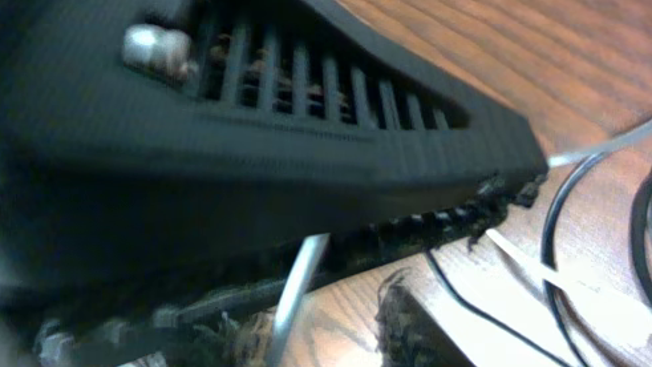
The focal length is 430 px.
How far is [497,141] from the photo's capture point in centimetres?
6.8

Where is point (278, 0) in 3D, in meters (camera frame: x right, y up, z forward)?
(-0.008, 0.029, 0.066)

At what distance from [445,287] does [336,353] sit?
11.6 centimetres

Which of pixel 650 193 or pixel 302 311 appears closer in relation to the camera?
pixel 650 193

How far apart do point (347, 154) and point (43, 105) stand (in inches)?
1.18

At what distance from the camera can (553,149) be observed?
0.243 metres

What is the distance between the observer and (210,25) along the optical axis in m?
0.061

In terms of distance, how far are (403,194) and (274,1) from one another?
0.120 ft

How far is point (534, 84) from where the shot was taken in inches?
9.82

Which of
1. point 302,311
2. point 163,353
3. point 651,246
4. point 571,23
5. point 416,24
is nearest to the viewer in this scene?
point 163,353

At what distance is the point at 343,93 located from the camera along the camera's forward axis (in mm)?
67

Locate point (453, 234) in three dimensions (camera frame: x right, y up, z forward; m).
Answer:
(0.021, -0.008, 0.072)

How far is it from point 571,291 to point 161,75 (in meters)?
0.255

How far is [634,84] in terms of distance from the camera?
0.218m

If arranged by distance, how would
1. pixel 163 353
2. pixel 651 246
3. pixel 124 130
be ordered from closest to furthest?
pixel 124 130
pixel 163 353
pixel 651 246

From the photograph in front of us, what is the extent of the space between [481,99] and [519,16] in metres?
0.216

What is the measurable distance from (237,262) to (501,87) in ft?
0.798

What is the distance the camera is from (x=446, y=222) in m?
0.071

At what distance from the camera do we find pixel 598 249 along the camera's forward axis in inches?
9.01

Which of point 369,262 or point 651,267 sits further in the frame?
point 651,267

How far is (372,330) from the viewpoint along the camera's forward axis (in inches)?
12.81

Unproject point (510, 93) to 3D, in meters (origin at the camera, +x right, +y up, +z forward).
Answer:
(0.109, 0.053, 0.258)

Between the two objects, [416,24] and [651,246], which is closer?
[651,246]
